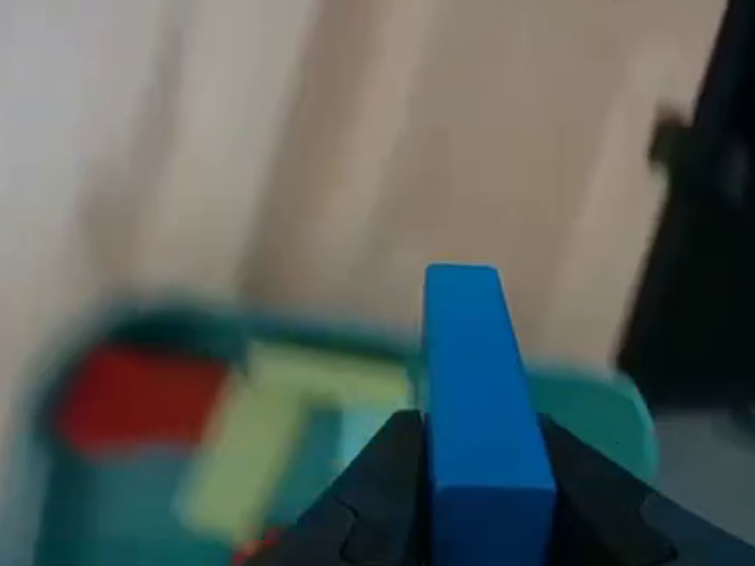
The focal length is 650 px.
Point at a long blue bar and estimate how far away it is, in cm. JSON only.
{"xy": [487, 445], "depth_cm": 7.7}
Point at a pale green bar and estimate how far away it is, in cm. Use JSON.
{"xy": [265, 435], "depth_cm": 25.3}
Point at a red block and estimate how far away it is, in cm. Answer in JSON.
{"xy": [134, 399], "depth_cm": 24.3}
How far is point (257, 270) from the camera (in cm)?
25.5
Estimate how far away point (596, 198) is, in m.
0.303
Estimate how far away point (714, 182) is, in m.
0.323
